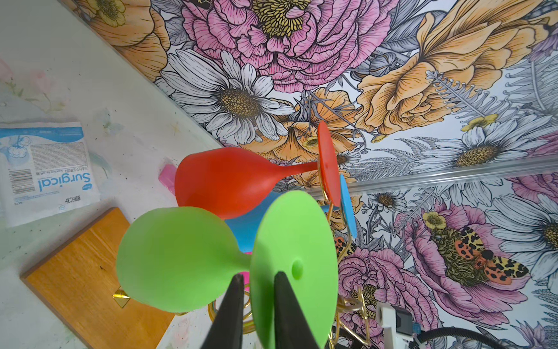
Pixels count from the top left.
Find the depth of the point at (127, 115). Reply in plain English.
The point at (127, 115) sits 372 millimeters from the camera.

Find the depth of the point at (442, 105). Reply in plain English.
The point at (442, 105) sits 545 millimeters from the camera.

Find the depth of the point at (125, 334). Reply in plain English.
The point at (125, 334) sits 311 millimeters from the camera.

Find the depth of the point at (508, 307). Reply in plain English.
The point at (508, 307) sits 668 millimeters from the camera.

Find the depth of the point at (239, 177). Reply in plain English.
The point at (239, 177) sits 222 millimeters from the camera.

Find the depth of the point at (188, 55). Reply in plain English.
The point at (188, 55) sits 404 millimeters from the camera.

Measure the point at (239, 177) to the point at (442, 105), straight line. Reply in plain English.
The distance separating the point at (239, 177) and the point at (442, 105) is roughly 558 millimeters.

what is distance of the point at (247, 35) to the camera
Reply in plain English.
The point at (247, 35) sits 377 millimeters from the camera.

